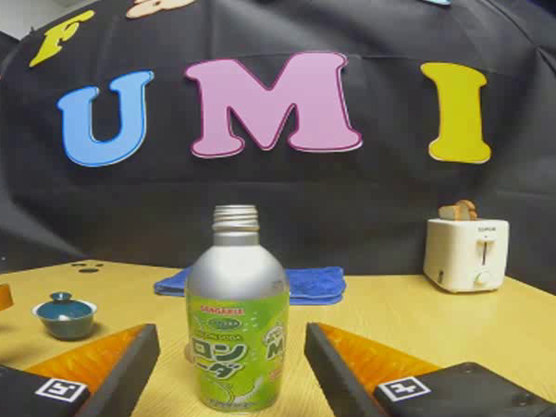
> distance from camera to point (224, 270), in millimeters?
181 millimeters
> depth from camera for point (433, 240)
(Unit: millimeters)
534 millimeters
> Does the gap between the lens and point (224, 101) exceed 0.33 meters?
yes
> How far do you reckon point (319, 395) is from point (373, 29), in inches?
29.1 inches
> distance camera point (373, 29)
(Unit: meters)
0.526 meters
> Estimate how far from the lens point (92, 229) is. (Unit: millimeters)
655 millimeters
